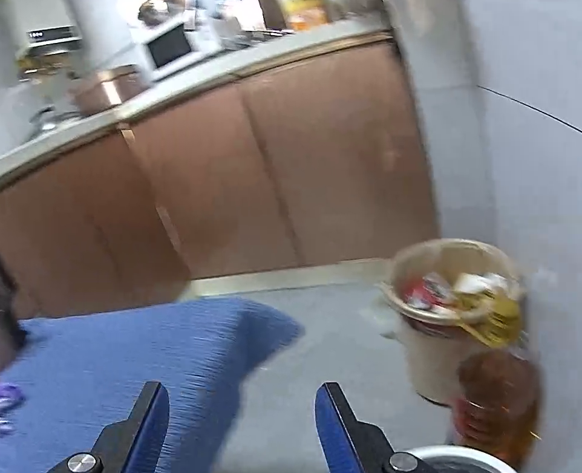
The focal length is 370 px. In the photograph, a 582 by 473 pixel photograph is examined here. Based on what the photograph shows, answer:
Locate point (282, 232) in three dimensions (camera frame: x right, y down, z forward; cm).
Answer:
(-2.8, -1.3, 121.3)

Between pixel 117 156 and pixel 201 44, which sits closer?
pixel 117 156

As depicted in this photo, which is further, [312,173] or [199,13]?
[199,13]

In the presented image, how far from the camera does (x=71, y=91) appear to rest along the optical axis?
1546mm

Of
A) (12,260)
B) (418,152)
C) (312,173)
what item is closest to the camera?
(12,260)

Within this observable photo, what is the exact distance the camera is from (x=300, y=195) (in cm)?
113.2

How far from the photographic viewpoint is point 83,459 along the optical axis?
63 mm

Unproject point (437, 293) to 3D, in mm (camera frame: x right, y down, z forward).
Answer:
(299, 104, 706)

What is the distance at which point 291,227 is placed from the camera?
119.4 centimetres

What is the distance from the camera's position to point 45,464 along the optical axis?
251mm

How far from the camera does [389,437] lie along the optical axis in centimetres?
68.3

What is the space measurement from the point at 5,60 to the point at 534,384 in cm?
209.6

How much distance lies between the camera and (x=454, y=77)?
70.8cm

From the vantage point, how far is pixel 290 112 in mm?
1021

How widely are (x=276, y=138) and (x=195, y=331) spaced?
0.777 meters

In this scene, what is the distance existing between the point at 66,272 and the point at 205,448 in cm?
79.5

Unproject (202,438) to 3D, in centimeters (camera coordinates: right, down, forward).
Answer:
(-7.6, 17.9, 28.8)

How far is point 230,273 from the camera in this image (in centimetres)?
134.6

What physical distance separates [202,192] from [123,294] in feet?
1.390

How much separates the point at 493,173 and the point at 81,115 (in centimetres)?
155.7

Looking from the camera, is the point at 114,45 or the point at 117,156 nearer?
the point at 117,156

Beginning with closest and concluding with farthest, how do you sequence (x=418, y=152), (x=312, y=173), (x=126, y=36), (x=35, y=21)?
(x=418, y=152) → (x=312, y=173) → (x=35, y=21) → (x=126, y=36)

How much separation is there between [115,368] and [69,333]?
0.183 m
